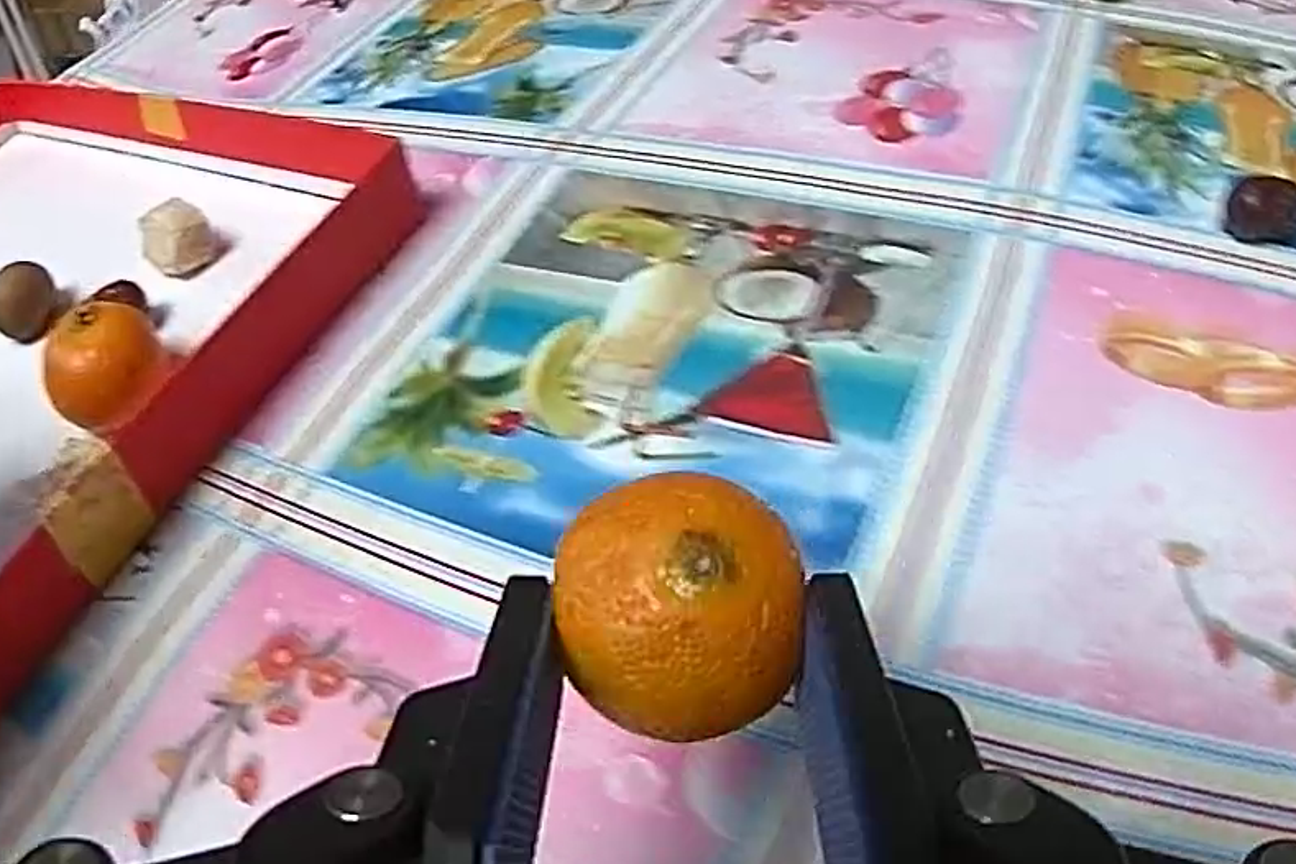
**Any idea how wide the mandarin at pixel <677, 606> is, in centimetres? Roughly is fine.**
3 centimetres.

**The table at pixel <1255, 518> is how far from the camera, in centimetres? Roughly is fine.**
18 centimetres.

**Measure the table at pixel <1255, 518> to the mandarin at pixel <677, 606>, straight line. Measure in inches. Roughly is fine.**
6 inches.

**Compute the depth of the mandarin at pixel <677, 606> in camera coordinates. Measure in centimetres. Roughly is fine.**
10 centimetres.

